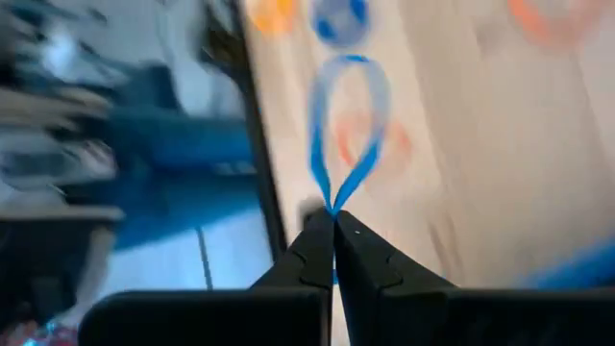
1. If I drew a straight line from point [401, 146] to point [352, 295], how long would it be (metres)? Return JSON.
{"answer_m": 0.203}
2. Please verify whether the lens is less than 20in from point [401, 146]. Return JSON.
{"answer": true}
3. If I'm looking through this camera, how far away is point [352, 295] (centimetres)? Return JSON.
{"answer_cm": 8.1}
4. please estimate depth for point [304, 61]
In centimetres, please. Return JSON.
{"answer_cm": 32.8}
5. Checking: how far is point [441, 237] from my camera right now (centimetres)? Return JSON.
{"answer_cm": 24.9}
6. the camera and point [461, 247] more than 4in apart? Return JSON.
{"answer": true}
